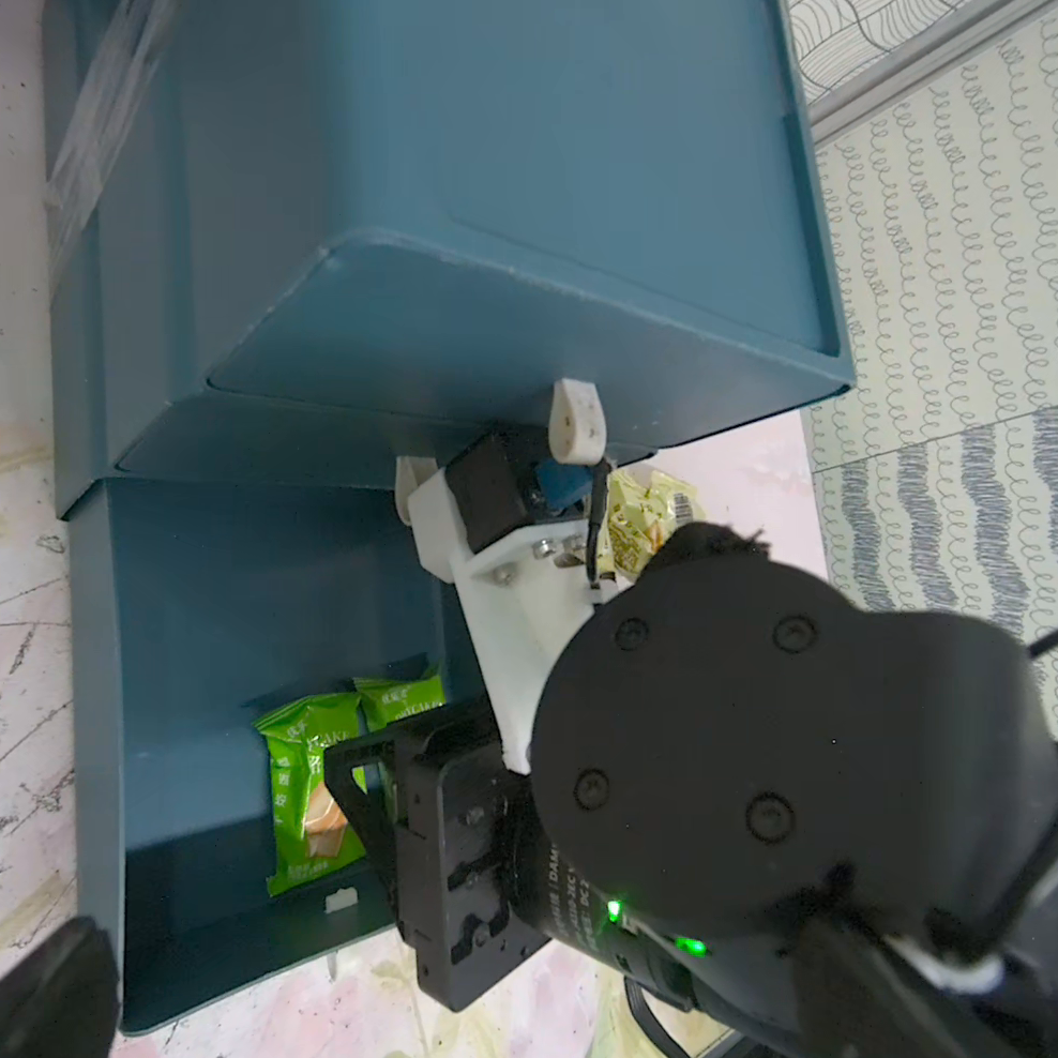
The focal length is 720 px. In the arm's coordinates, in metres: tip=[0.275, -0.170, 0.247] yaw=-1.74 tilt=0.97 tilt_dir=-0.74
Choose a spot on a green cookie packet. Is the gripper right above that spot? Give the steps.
Green cookie packet: pixel (304, 728)
Going straight down, the gripper lands at: (108, 858)
Offset right in the image ≈ 0.078 m
Offset up in the image ≈ 0.043 m
Image right, in the arm's axes = (cos(yaw), sin(yaw)) = (cos(-1.74), sin(-1.74)) = (-0.168, -0.986)
Image up, in the arm's axes = (-sin(yaw), cos(yaw)) = (0.986, -0.168)
Move = offset right · image right + offset up · image up = 0.078 · (-0.168, -0.986) + 0.043 · (0.986, -0.168) = (0.029, -0.084) m
New position = tip + move = (0.275, -0.170) + (0.029, -0.084) = (0.304, -0.254) m
Distance to move = √(0.029² + (-0.084)²) = 0.089 m
Lined up (within 0.02 m)? 0.089 ≥ 0.02, so no
